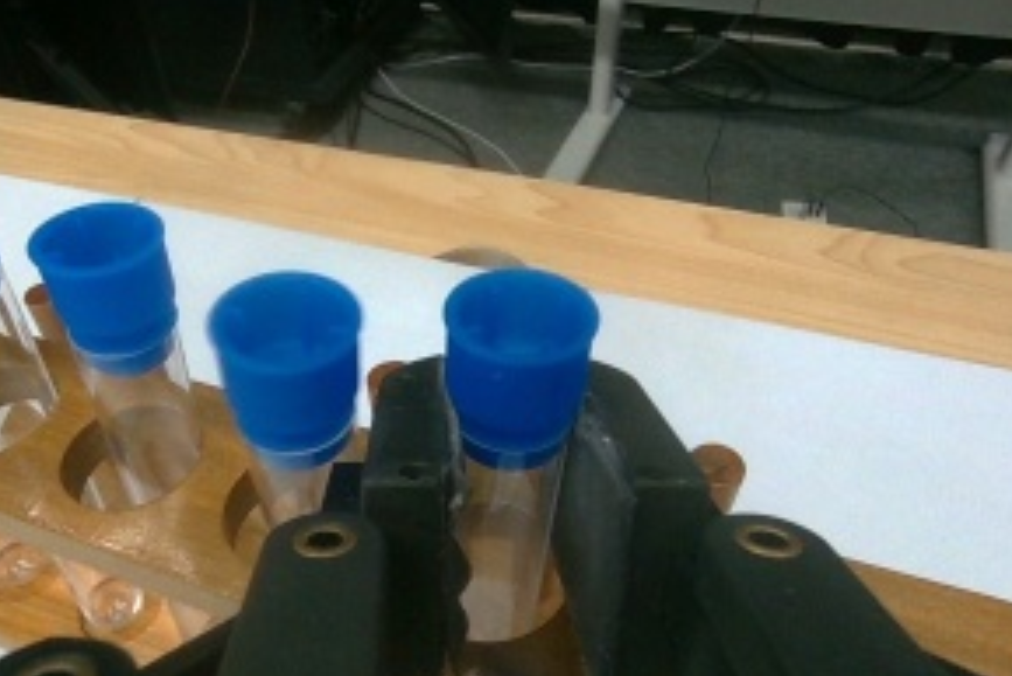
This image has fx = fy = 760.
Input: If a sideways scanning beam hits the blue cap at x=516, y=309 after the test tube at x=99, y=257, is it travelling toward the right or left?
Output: Right.
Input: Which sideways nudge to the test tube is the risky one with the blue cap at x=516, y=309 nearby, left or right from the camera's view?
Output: Right.
